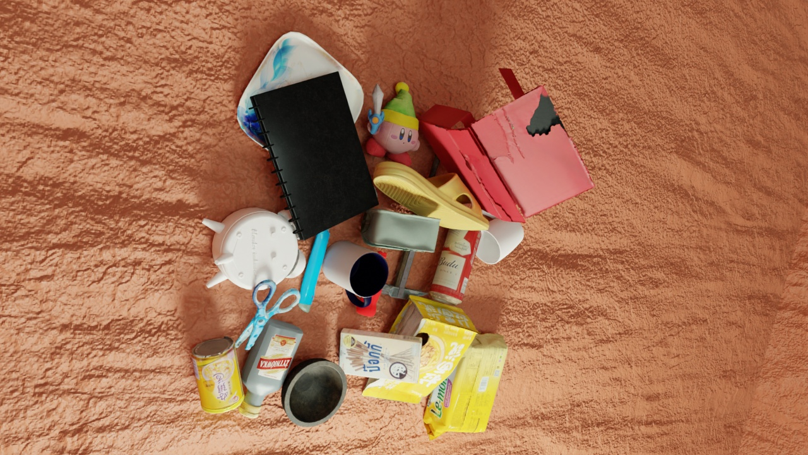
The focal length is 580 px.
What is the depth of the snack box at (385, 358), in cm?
106.7
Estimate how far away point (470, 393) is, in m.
1.226
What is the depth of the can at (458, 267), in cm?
115.4
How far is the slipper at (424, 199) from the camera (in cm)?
104.7
